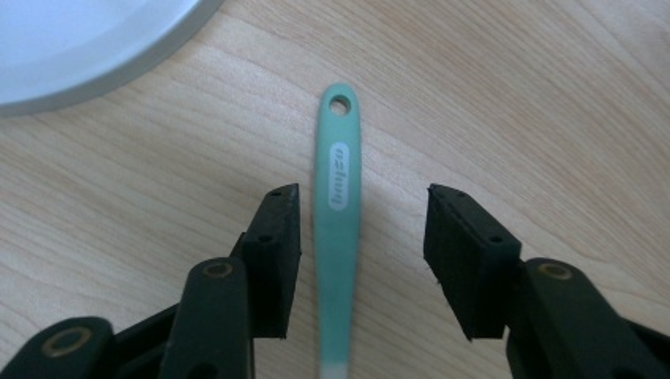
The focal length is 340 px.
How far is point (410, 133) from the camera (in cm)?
13.5
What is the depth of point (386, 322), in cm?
13.6
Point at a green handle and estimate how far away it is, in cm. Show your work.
Location: (337, 229)
Opposite edges: (313, 230), (359, 230)
Size in the image = 359 - 313 = 46 px
True size ≈ 1.7 cm
Depth = focal length * true size / size in the image = 340 * 1.7 / 46 = 12.6 cm
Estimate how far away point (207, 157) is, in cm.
12.7
